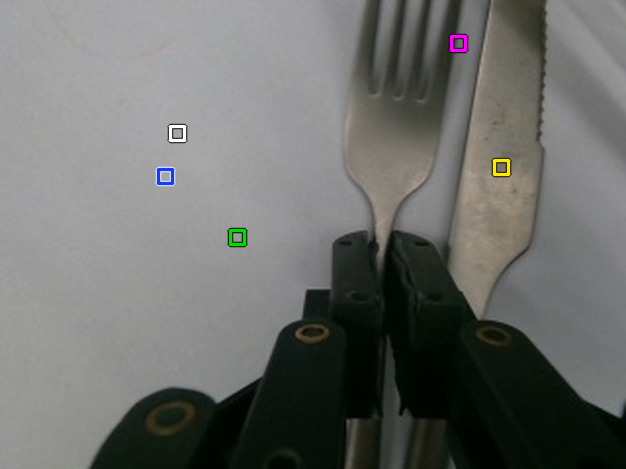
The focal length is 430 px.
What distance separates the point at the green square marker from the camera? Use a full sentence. The point at the green square marker lies at roughly 4.2 inches from the camera.
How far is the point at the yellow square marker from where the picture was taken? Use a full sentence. The picture puts the point at the yellow square marker at a depth of 4.0 inches.
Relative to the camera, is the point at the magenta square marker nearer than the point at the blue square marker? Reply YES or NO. YES
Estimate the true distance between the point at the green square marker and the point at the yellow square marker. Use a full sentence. The straight-line distance between the point at the green square marker and the point at the yellow square marker is 2.6 inches.
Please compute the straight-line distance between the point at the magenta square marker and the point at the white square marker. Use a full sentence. Measured point to point, the point at the magenta square marker and the point at the white square marker are 2.7 inches apart.
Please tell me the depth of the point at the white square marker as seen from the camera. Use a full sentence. The point at the white square marker is at a depth of 4.2 inches.
